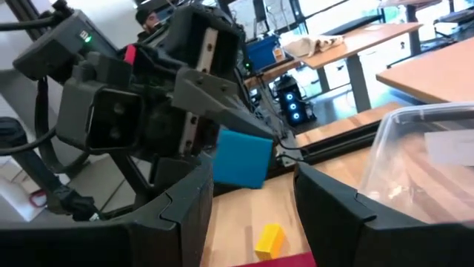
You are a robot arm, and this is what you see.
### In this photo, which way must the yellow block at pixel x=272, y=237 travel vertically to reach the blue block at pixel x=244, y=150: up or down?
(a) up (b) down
(a)

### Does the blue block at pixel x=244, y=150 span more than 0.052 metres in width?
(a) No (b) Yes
(a)

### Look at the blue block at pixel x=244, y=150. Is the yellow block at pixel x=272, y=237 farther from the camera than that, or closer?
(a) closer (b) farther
(b)

